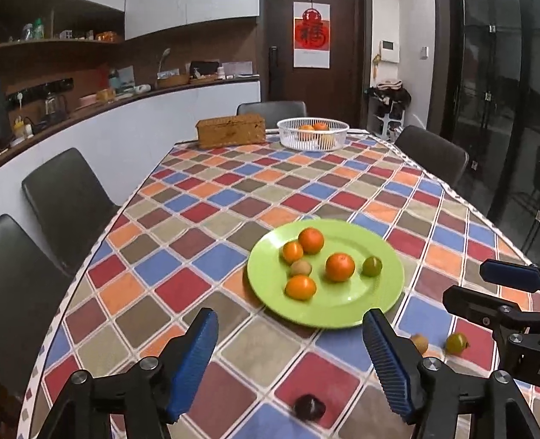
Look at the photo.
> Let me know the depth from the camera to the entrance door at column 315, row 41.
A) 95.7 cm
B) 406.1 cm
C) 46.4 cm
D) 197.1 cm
D) 197.1 cm
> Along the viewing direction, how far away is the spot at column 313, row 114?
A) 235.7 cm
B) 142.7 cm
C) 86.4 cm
A) 235.7 cm
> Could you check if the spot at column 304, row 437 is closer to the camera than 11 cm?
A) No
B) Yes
A) No
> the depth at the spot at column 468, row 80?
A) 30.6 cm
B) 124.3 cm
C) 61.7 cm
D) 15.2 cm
B) 124.3 cm
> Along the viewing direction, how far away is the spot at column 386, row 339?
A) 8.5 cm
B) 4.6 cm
A) 8.5 cm
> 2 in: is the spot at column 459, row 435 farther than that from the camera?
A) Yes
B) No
A) Yes
